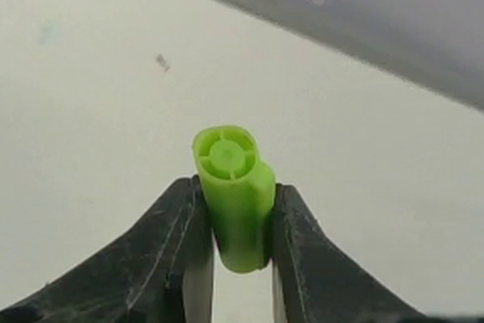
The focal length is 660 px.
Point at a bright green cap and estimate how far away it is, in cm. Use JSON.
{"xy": [234, 182], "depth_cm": 11.4}
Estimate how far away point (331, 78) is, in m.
0.584
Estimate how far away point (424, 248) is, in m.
0.592
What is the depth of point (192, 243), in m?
0.103
